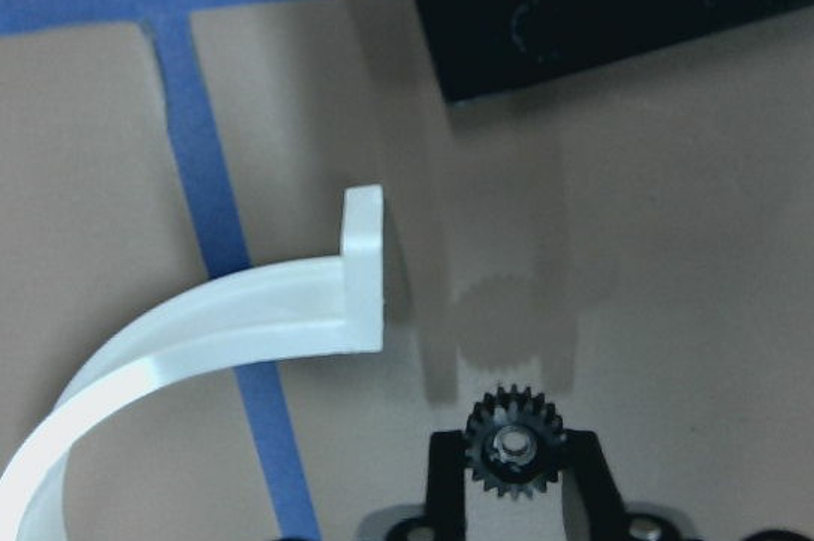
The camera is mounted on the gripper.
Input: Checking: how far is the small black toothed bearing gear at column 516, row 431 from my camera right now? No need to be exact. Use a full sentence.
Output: The range from the camera to the small black toothed bearing gear at column 516, row 431 is 15 centimeters.
